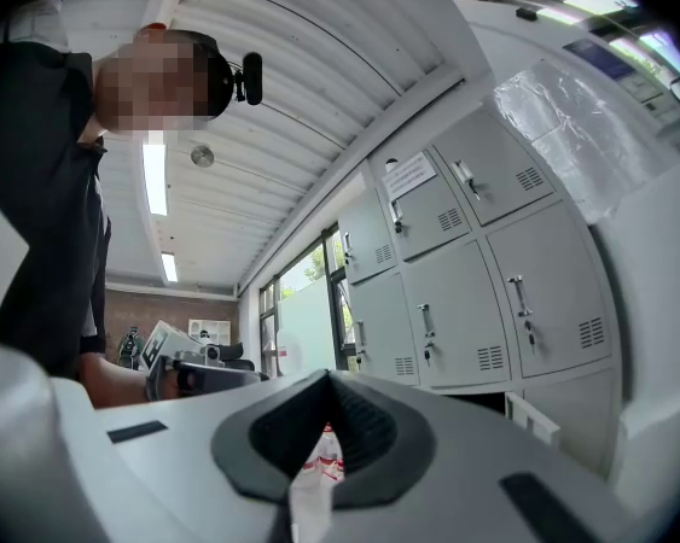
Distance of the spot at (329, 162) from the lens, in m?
1.799 m
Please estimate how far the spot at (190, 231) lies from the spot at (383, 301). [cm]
291.6 cm
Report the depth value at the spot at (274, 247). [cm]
281.2 cm
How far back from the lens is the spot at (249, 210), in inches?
86.9 in
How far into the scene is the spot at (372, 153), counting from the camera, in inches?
61.4 in
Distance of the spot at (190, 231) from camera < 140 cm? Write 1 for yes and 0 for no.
0
